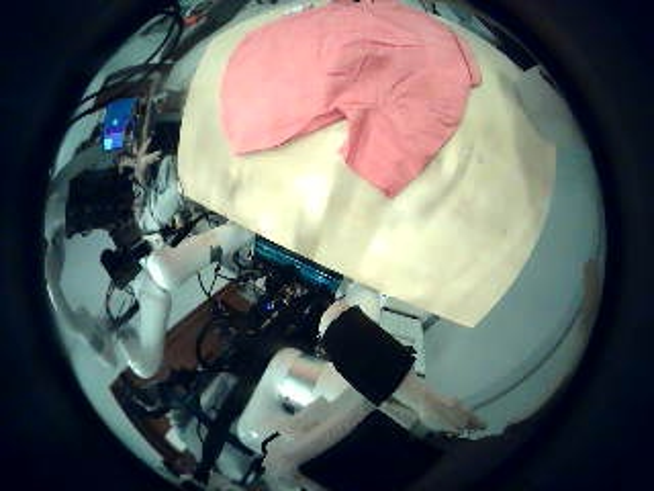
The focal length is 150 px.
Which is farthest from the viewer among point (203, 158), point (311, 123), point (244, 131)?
point (203, 158)

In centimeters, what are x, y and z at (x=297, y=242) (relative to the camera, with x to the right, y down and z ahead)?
(-6.3, 0.3, 38.3)

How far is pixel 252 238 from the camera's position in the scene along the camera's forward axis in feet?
1.634

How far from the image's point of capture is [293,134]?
28.1 cm

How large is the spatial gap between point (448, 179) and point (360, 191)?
16.8 centimetres

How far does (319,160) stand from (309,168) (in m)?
0.028

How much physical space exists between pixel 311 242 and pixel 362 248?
0.121 metres

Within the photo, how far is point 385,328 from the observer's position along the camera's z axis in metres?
1.008

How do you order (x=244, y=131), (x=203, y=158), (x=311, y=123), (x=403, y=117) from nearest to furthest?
1. (x=403, y=117)
2. (x=311, y=123)
3. (x=244, y=131)
4. (x=203, y=158)

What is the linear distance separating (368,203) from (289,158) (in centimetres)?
19.6

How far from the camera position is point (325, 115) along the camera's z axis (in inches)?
9.17

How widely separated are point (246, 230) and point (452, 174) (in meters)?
0.565

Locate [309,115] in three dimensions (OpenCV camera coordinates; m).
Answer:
(-0.026, -0.254, 0.255)

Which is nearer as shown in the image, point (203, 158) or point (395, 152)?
point (395, 152)

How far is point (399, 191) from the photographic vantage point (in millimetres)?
255

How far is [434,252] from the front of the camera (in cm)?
27.0

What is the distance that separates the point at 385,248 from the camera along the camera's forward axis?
0.308 meters

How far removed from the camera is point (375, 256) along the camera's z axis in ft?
1.059

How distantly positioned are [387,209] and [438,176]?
0.114m

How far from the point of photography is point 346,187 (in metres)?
0.290

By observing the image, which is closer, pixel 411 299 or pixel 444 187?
pixel 444 187

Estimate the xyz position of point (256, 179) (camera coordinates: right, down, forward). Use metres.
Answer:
(-0.167, -0.158, 0.357)

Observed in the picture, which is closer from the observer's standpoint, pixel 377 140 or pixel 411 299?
pixel 377 140
